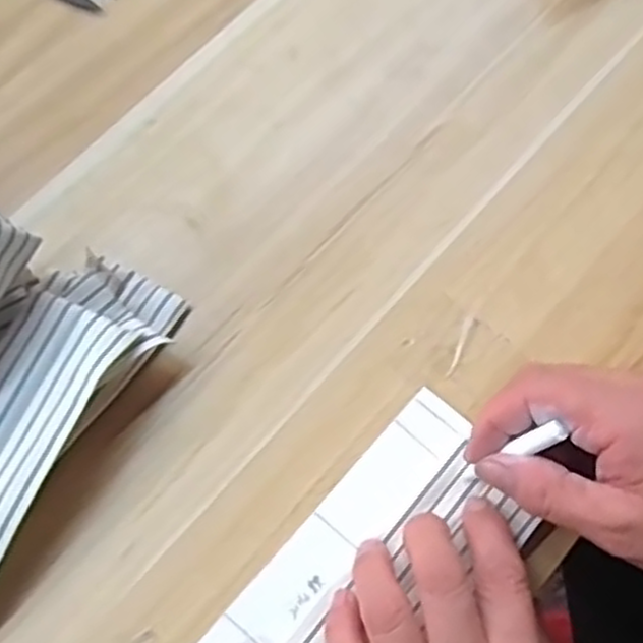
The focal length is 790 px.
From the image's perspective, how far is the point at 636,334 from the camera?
360 mm

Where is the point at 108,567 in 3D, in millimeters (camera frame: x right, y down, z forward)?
(-89, 103, 330)

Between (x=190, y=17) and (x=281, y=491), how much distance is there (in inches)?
10.39

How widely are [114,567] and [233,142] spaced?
0.211 metres

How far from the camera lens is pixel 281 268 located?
384 millimetres

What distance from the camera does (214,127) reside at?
409 millimetres

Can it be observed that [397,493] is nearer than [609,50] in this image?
Yes

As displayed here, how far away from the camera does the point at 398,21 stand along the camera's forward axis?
1.393ft

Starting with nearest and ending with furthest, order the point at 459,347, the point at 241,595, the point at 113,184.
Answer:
the point at 241,595 < the point at 459,347 < the point at 113,184

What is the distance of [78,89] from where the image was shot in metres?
0.428

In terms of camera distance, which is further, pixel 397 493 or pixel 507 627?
pixel 397 493

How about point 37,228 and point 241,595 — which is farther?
point 37,228

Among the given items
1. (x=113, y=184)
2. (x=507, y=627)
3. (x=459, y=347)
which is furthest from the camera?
(x=113, y=184)

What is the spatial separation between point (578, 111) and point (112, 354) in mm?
261

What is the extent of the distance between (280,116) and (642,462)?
0.242 meters

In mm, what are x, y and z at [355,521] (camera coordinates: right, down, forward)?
(15, 87, 338)

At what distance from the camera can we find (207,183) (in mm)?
401

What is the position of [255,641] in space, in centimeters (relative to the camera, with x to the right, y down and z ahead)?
(-2.7, 13.2, 32.0)

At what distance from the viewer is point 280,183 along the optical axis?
0.396m

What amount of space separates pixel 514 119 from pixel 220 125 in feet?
0.491

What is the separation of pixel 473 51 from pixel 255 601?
29.6 centimetres

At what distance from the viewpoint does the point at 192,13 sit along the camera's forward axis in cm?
44.2

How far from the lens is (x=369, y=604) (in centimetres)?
29.2
